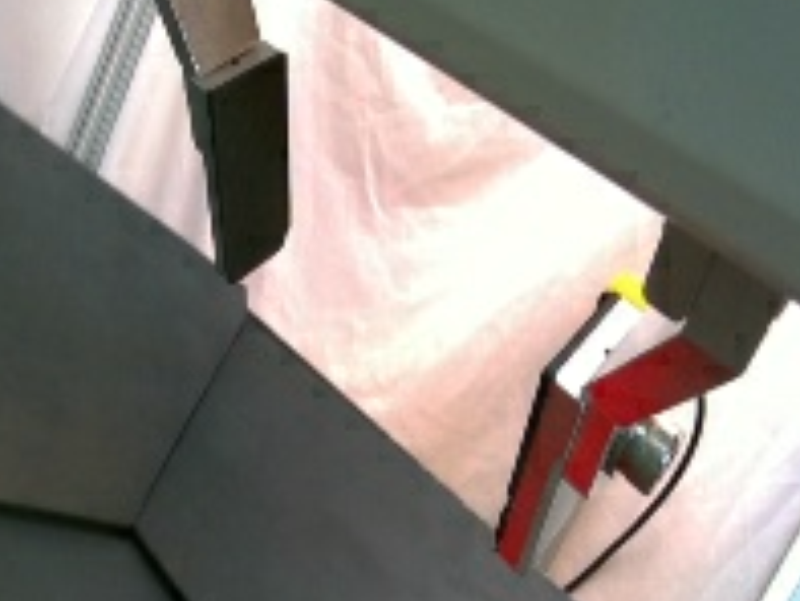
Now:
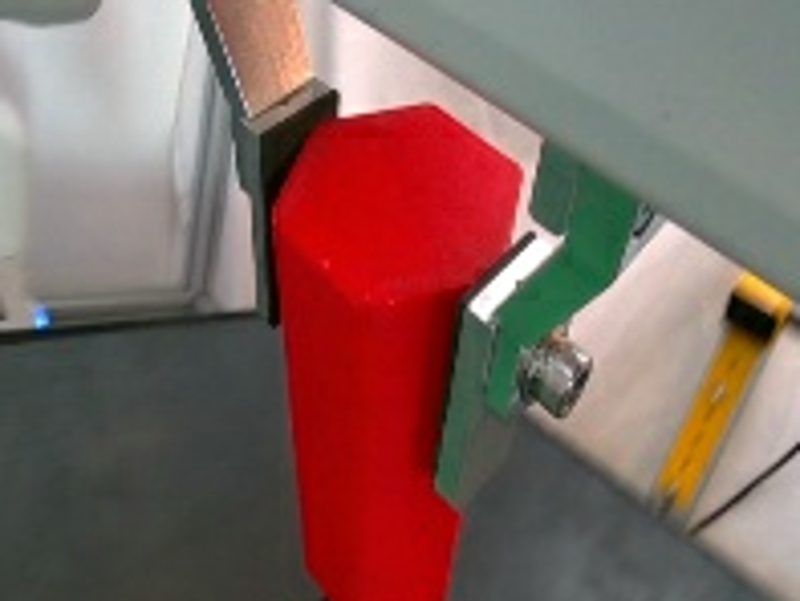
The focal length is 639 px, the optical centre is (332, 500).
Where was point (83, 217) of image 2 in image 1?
out of view
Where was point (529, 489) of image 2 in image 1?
[358, 481]
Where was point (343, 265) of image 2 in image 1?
moved
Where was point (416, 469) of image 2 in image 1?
moved
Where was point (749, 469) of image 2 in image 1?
[604, 539]
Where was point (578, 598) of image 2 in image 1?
out of view
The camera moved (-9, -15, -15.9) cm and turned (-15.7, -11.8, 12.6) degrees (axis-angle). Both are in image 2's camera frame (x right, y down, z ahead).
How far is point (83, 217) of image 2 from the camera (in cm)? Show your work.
Match in image 1: out of view, so can't triangulate
Depth by eye ≈ 98.2 cm
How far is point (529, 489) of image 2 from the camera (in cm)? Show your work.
Match in image 1: (358, 481)
Lens distortion: small
With the camera's turn undone = (358, 481) rotated by (15.7, 11.8, -12.6) degrees = (472, 276)
Disparity in y = 276 - 489 = -213 px
Pixels from centre = 276 - 500 = -224 px
Depth = (focal length × move down - pixels from centre × move ahead) / disparity = (639 × (-15) - (-224) × (-15.9)) / (-213) = (-9585 - 3561.6) / (-213) = -13146.6 / (-213) = 61.7 cm
